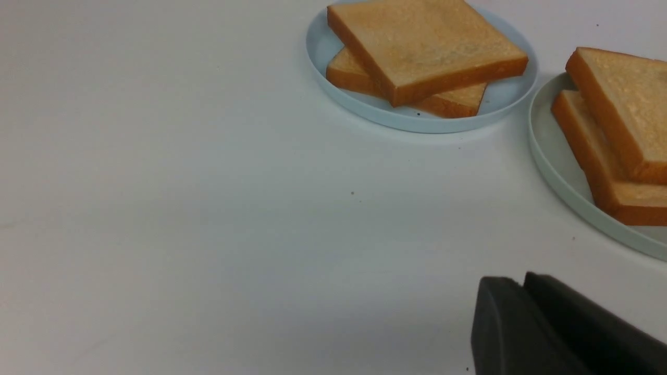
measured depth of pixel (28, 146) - 301 mm
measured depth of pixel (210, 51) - 392 mm
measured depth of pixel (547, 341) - 83 mm
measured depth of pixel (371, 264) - 258 mm
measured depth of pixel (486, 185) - 307 mm
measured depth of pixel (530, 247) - 274 mm
